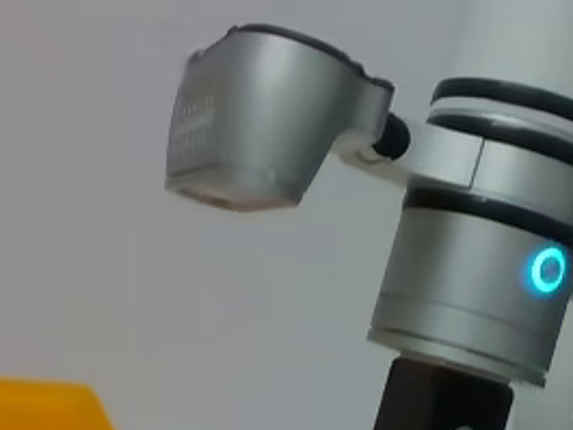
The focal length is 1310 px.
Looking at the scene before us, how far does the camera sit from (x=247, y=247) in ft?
2.750

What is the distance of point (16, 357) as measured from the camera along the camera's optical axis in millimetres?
874

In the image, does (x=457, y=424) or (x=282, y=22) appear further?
(x=282, y=22)

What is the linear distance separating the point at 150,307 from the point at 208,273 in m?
0.046

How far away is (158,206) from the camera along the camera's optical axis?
848mm

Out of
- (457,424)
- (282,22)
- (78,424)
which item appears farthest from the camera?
(282,22)

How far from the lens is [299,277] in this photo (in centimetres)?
83.2

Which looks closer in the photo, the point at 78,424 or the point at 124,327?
the point at 78,424

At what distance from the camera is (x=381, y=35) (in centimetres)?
81.5

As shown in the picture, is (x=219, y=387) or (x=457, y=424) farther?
(x=219, y=387)

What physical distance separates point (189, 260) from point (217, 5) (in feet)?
0.525

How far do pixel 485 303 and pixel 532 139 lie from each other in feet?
0.161

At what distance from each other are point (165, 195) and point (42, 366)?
14.3cm

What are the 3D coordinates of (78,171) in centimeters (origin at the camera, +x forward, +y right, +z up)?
(85.8, -13.3, 2.7)

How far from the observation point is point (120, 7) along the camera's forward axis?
33.33 inches

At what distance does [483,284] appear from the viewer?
1.204 feet

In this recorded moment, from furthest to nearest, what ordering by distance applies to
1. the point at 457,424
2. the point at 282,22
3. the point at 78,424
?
the point at 282,22, the point at 78,424, the point at 457,424

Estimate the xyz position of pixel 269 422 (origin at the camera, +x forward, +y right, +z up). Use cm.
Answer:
(84.1, -1.1, -13.4)

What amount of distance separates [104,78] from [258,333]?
0.189 m

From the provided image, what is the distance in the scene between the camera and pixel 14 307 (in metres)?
0.872

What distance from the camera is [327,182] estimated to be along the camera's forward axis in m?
0.825

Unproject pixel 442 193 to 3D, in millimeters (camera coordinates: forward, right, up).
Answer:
(377, 45, 6)

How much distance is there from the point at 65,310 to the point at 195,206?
11.3cm
